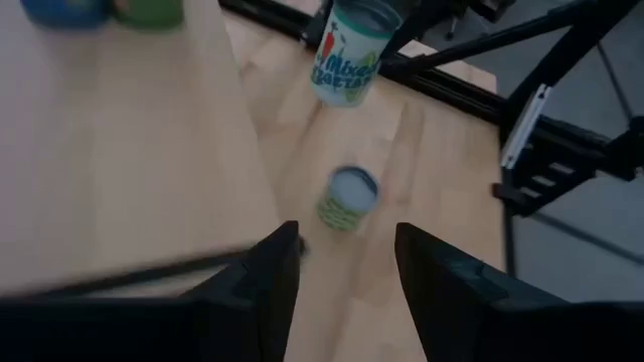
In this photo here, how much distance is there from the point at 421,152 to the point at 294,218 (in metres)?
0.257

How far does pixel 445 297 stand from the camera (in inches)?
2.90

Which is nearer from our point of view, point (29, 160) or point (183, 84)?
point (29, 160)

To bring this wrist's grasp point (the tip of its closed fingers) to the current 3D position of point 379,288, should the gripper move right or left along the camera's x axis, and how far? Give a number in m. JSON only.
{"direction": "right", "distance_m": 0.056}

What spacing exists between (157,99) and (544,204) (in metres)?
0.792

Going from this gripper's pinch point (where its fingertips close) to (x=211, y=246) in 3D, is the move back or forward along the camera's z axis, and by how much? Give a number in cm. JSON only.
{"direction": "forward", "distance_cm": 10.5}

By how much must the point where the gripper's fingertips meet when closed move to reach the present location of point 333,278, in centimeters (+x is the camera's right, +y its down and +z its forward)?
(0.1, 9.0, 26.9)

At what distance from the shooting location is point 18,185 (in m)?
0.205

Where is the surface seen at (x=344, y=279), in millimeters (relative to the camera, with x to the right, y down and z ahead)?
(24, 111, 381)

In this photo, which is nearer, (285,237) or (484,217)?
(285,237)

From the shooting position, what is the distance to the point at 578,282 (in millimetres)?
1560

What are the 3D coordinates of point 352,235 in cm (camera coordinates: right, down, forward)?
(3.7, 6.6, 41.8)

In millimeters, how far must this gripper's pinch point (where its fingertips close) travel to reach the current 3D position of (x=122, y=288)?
124

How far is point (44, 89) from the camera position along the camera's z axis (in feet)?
0.820

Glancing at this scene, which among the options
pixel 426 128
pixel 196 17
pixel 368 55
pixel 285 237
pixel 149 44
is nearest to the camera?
pixel 285 237

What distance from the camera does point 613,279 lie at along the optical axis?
5.360ft

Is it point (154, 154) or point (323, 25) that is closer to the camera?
point (154, 154)

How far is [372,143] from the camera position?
524 millimetres

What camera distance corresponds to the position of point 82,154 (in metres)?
0.228

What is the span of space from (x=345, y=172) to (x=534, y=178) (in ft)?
1.684

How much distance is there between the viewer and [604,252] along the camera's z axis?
172.0 centimetres

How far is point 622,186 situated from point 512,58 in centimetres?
111.3

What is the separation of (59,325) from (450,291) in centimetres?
6.8

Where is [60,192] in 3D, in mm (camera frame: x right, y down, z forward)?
(-171, 5, 209)

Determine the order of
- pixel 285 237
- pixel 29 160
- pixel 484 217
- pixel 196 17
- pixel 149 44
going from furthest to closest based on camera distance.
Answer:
pixel 484 217 → pixel 196 17 → pixel 149 44 → pixel 29 160 → pixel 285 237

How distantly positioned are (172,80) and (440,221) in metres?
0.380

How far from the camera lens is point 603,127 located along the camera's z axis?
7.854 feet
